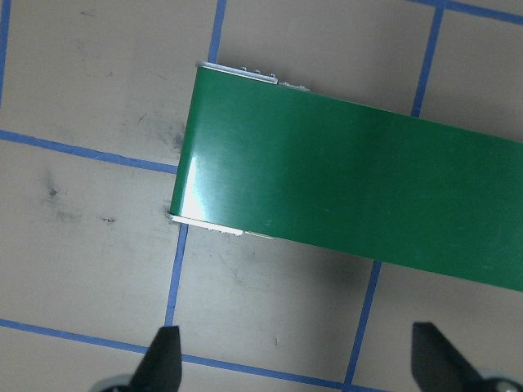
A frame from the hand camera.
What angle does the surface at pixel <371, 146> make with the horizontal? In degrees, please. 2°
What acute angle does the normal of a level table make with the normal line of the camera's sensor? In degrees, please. 8°
